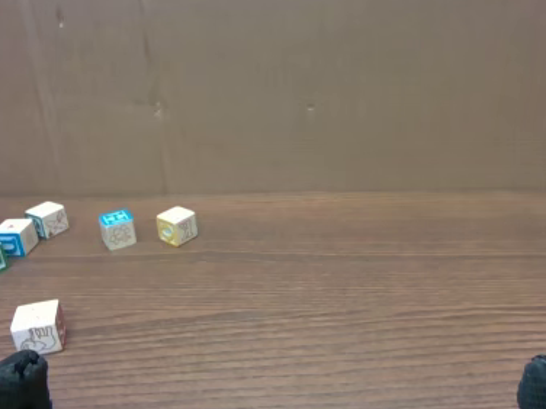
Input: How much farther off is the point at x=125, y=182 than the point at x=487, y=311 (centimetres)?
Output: 25.4 centimeters
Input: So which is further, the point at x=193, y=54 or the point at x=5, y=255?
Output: the point at x=193, y=54
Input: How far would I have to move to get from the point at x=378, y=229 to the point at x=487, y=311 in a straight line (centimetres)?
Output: 16.4 centimeters
